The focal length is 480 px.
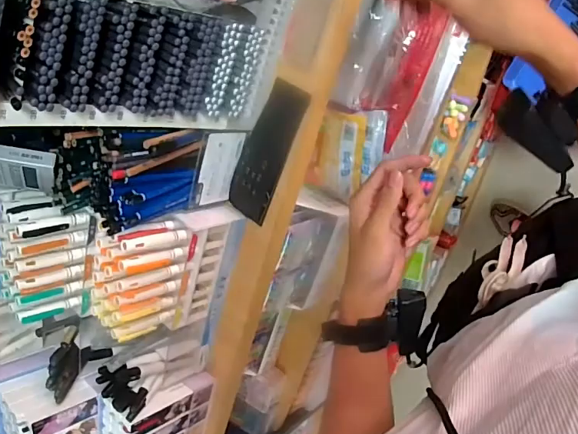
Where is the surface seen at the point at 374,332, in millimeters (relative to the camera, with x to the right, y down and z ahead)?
(84, 116, 460)

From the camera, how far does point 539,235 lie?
0.54 metres

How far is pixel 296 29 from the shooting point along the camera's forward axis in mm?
471

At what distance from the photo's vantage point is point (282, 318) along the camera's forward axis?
796mm

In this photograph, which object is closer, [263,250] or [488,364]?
[488,364]

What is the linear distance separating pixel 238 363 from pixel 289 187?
0.26m

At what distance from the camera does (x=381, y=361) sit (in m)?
0.47

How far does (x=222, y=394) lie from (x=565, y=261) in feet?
1.58

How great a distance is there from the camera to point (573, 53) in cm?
26.0

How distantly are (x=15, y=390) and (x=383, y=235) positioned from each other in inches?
18.54

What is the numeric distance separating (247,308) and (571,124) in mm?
430

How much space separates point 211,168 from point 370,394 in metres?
0.29

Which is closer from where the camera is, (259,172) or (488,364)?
(488,364)

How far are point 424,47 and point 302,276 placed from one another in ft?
1.25

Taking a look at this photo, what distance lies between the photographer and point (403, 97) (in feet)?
2.07

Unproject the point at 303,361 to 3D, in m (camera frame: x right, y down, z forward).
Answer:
(0.024, 0.272, 0.869)

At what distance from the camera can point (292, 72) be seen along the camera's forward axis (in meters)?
0.49

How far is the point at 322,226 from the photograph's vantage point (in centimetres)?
68.7

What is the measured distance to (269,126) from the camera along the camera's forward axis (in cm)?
50.4

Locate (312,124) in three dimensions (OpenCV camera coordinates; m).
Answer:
(0.024, -0.098, 0.495)
